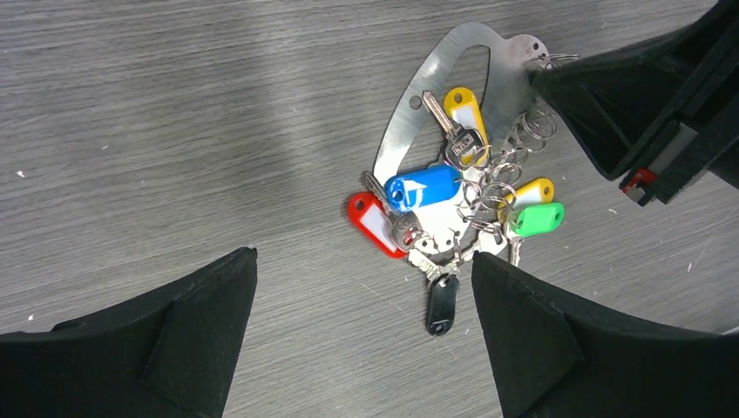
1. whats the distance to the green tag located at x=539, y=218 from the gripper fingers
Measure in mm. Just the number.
170
